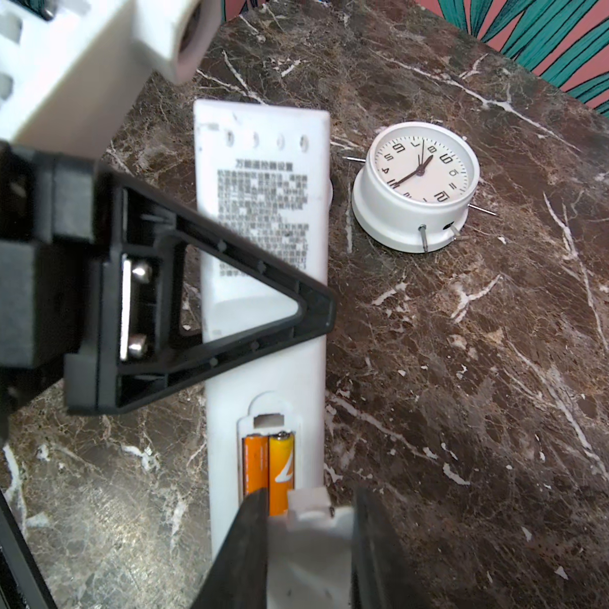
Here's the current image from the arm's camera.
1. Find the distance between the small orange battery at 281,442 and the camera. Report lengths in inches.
5.3
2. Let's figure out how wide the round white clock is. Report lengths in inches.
3.8
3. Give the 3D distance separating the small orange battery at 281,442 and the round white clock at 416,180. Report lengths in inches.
10.4
